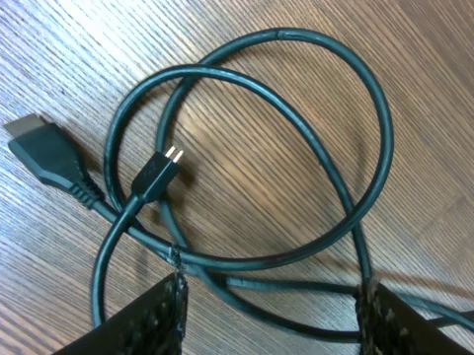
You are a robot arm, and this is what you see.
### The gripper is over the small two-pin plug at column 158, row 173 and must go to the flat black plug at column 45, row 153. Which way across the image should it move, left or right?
left

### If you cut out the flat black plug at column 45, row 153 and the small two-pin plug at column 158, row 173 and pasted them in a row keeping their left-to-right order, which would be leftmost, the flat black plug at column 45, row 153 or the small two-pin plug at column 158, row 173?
the flat black plug

